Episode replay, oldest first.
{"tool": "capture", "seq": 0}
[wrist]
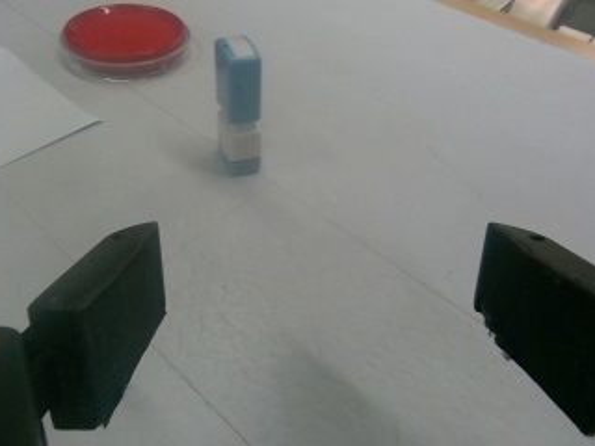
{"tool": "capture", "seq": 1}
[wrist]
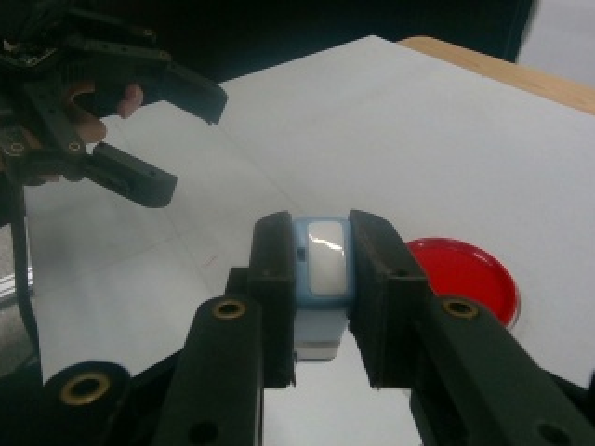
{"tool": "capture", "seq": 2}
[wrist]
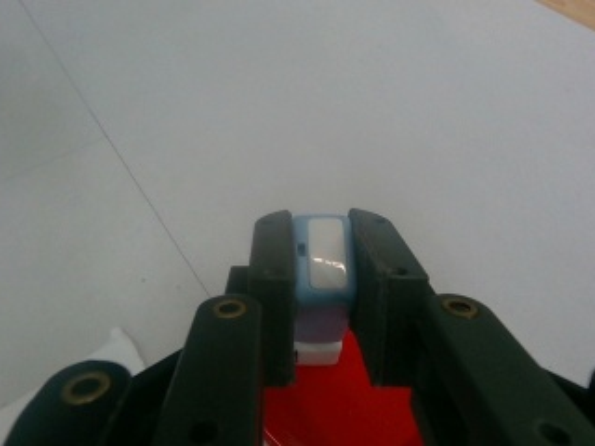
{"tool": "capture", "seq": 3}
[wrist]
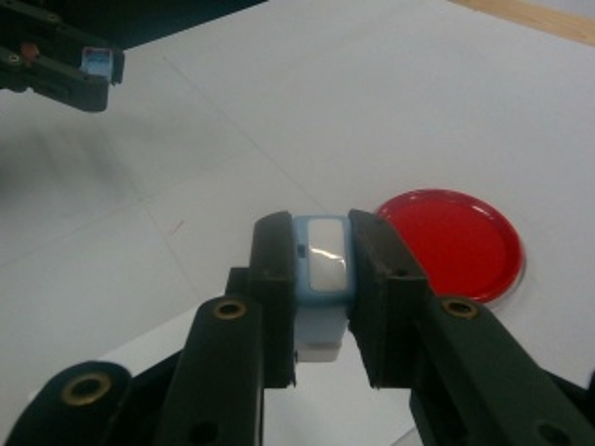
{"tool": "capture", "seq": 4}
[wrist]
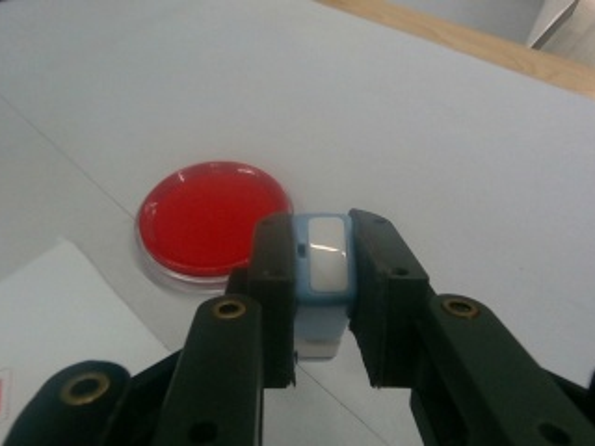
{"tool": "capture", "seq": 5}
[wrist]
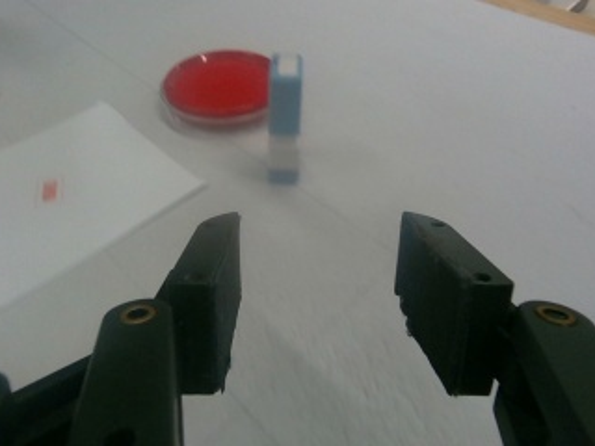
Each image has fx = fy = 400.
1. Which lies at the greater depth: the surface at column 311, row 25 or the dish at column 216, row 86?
I think the surface at column 311, row 25.
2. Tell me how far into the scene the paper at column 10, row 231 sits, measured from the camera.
Looks like 18.6 cm.
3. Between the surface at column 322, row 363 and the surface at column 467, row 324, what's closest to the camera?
The surface at column 467, row 324 is in front.
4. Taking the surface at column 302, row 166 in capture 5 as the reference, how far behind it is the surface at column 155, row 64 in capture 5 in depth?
Something like 7.3 cm.
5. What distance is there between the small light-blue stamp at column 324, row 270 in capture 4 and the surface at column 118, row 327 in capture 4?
Best guess: 12.5 cm.
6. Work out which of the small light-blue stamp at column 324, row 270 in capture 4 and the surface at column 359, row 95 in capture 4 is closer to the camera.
It looks like the small light-blue stamp at column 324, row 270 in capture 4 is nearer.
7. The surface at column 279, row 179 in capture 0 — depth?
The surface at column 279, row 179 in capture 0 sits about 20.2 cm away.
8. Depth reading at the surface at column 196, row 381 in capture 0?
Somewhere near 13.5 cm.
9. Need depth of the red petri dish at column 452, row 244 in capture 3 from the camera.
Approximately 21.0 cm.
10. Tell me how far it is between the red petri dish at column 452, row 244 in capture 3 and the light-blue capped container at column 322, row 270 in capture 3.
Approximately 14.1 cm.
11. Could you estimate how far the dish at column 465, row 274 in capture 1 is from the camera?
Roughly 24.4 cm.
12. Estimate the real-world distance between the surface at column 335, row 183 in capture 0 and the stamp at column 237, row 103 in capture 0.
Approximately 6.5 cm.
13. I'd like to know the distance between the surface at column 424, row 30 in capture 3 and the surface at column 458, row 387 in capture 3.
~41.9 cm
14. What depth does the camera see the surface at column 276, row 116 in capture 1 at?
About 43.8 cm.
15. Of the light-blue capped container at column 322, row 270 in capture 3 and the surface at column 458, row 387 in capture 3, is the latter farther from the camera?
No
